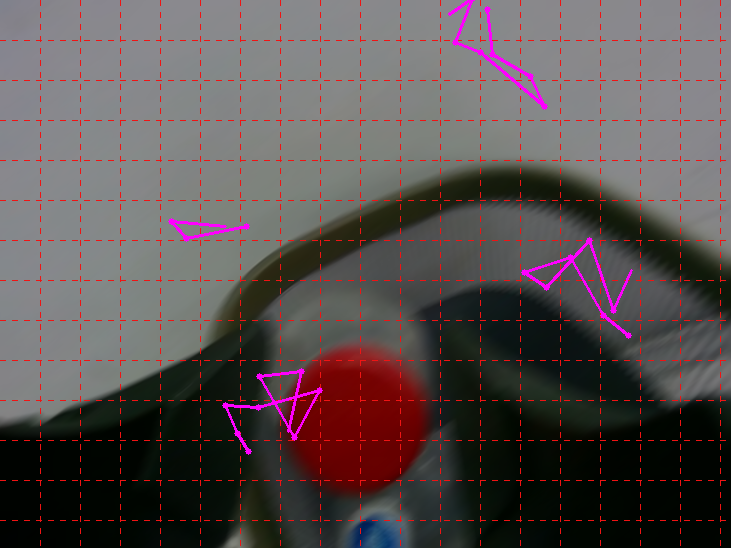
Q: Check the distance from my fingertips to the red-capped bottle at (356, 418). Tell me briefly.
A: 3.4 cm in a straight line.
